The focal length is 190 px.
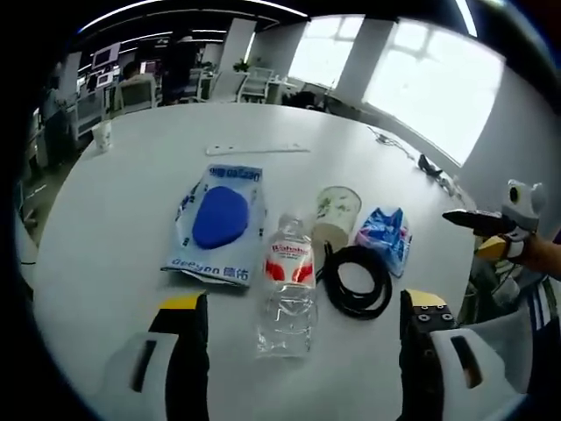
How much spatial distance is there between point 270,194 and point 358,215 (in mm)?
178

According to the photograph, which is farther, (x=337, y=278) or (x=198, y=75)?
(x=198, y=75)

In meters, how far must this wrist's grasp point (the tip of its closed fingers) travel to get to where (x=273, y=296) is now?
0.035

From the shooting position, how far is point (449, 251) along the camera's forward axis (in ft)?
1.240

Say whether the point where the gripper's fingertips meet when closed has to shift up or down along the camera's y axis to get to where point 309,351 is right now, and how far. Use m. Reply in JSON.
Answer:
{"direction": "down", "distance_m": 0.093}

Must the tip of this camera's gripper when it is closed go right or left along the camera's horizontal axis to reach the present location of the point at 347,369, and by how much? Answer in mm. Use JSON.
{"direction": "right", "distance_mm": 58}

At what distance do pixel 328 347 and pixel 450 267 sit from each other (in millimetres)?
377

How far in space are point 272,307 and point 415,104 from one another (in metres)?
2.666

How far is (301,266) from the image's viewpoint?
0.173 m

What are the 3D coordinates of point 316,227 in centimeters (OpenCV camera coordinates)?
(2.5, 1.6, 24.7)

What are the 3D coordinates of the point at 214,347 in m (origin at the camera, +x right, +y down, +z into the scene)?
(-0.082, 0.130, 0.135)

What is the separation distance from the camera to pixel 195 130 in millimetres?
451

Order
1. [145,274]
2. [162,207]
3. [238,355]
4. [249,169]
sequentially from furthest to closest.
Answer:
[249,169]
[162,207]
[145,274]
[238,355]

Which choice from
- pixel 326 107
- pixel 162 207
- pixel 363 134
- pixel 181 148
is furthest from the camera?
pixel 326 107

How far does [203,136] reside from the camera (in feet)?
1.415

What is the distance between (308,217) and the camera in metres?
0.311

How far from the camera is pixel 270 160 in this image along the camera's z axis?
0.419 metres

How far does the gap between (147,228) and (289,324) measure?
0.229 meters

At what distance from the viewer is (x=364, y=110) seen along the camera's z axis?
2.113 meters

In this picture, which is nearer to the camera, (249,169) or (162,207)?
(162,207)

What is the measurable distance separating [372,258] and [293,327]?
0.181 m

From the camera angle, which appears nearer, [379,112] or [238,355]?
[238,355]

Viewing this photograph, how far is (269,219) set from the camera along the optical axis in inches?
11.09

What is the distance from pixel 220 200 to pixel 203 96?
299.1cm

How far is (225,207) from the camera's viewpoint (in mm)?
254

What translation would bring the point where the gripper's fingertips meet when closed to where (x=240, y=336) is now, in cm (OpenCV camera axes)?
(-5.6, 7.2, 2.9)

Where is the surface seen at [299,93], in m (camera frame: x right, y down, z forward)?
(0.020, -1.789, 2.290)
